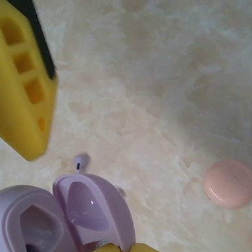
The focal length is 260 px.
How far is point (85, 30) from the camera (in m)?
0.369
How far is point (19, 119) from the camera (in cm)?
10.9
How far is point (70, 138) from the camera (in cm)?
32.1
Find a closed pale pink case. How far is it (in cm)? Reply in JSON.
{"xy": [231, 183], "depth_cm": 25.3}
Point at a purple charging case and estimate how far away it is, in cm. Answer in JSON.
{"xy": [56, 227], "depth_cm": 10.1}
